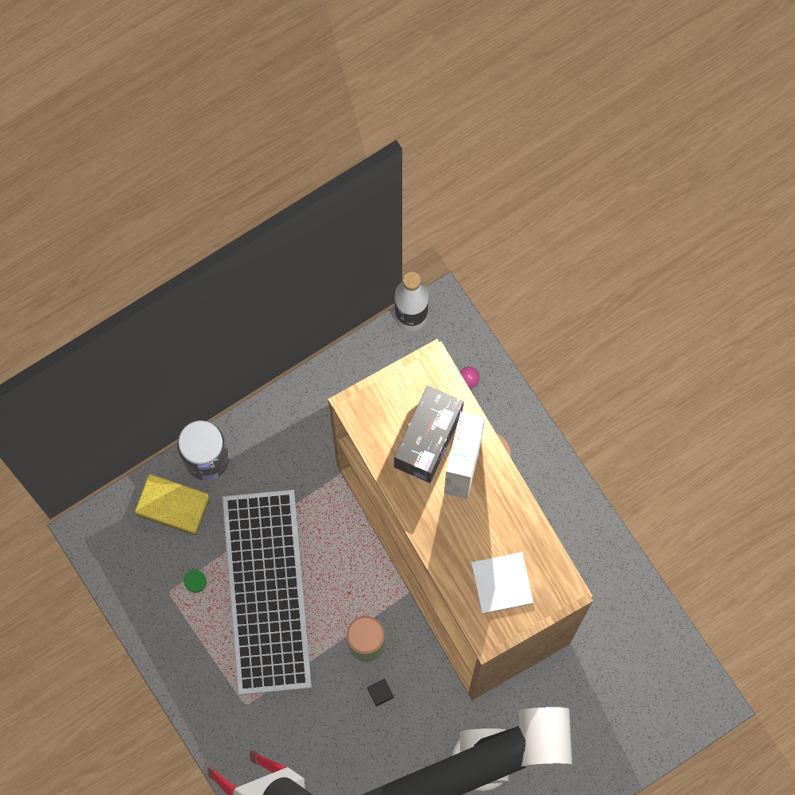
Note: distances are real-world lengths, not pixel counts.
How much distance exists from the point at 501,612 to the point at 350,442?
47.8cm

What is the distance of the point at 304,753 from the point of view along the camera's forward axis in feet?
13.137

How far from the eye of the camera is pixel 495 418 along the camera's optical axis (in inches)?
163.26

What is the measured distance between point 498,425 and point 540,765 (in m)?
0.768

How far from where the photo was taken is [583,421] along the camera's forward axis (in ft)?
15.994

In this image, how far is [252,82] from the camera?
199.21 inches

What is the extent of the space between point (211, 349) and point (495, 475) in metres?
0.999

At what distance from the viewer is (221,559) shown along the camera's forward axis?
4.086 metres

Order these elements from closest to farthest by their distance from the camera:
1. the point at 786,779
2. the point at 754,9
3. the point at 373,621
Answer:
1. the point at 373,621
2. the point at 786,779
3. the point at 754,9

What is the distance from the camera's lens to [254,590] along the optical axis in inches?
159.66

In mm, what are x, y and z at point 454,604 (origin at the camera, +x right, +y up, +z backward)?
(88, -322, -3547)

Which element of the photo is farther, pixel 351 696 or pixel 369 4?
pixel 369 4

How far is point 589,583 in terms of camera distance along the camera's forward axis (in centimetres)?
407.5

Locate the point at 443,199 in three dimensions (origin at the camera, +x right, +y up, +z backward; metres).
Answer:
(0.100, 0.433, -4.994)

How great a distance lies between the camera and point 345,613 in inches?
159.94

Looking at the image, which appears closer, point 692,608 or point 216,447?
point 216,447

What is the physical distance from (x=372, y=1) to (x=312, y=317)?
0.861 m
